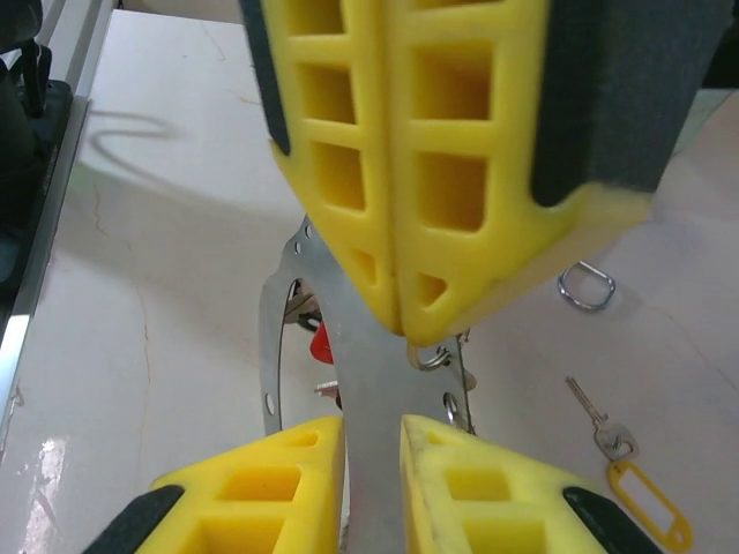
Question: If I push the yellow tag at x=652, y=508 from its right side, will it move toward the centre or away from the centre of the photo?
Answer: toward the centre

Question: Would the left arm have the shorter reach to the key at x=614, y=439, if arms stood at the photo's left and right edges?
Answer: no

